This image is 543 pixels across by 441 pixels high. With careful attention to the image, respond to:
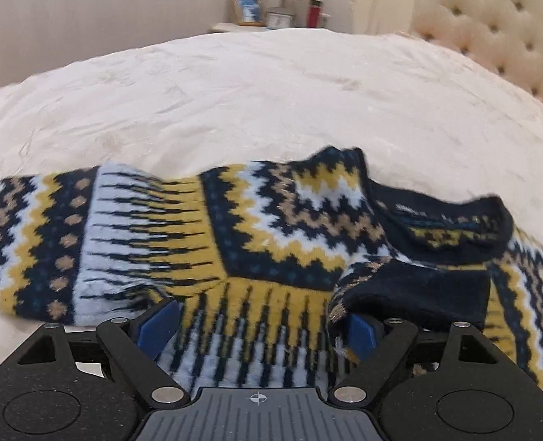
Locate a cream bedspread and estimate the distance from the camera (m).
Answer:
(219, 93), 0.354 m

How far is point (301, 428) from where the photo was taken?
0.050m

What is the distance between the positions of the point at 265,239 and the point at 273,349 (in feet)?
0.252

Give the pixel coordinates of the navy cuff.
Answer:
(418, 292)

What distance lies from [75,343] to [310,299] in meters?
0.132

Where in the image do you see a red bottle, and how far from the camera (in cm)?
(314,13), 117.6 cm

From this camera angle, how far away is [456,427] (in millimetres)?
44

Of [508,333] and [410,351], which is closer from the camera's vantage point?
[410,351]

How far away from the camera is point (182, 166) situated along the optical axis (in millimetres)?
247

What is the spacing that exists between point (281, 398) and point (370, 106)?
426mm

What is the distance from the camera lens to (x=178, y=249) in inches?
7.29

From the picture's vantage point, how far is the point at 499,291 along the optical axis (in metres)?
0.194

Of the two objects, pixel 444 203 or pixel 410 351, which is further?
pixel 444 203

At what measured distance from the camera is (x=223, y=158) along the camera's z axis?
0.861 ft

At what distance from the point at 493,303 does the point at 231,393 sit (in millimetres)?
221

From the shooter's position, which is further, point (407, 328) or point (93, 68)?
point (93, 68)

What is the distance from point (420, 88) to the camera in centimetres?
57.0

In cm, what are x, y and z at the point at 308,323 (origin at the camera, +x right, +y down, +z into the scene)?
(2.1, 5.7, 16.6)

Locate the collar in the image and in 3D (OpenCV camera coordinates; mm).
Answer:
(452, 222), at (163, 0, 245)

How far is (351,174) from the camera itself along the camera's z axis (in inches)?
9.50

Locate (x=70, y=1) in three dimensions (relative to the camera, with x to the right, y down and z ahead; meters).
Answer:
(-0.679, -0.779, 0.698)
